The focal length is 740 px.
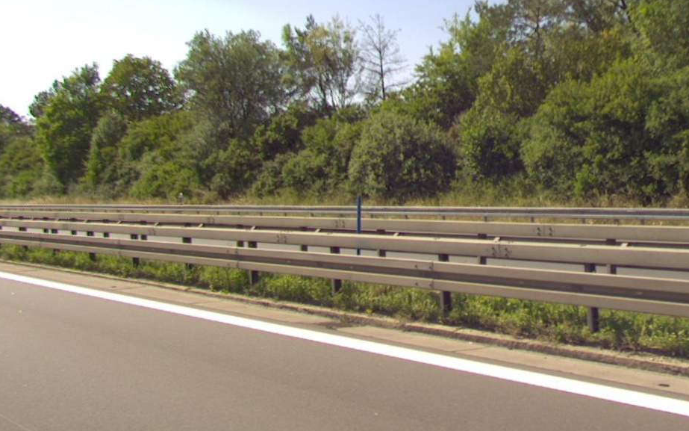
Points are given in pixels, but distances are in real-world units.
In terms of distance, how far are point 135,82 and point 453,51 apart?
126ft

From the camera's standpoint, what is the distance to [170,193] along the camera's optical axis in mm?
53800

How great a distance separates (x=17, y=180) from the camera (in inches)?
3323

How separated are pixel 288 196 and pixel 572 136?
18.6 metres

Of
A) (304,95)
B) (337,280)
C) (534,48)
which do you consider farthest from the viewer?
(304,95)

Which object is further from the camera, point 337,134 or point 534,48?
point 337,134

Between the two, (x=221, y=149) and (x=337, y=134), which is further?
(x=221, y=149)

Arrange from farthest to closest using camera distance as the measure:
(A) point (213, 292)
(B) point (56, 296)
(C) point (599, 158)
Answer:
(C) point (599, 158)
(B) point (56, 296)
(A) point (213, 292)

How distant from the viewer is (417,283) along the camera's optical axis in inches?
328

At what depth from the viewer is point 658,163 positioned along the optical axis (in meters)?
24.7

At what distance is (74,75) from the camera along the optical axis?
72461 mm

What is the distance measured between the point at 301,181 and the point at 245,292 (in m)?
30.3

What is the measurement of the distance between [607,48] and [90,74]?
177ft

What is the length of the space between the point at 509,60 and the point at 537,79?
6.20ft

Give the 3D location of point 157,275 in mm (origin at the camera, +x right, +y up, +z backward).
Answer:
(-3218, -1008, -13905)

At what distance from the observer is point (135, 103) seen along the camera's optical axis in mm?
68884

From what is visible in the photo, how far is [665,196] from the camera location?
25.2 meters

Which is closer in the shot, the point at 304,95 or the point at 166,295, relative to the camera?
the point at 166,295

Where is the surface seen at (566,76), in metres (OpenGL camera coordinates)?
(9.94, 6.06, -32.16)

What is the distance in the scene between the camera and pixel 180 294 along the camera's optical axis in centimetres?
1241

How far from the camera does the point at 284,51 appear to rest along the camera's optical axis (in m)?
47.0

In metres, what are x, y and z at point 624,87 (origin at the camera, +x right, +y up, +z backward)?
(10.35, 4.61, -26.24)

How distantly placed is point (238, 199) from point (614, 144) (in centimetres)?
2719
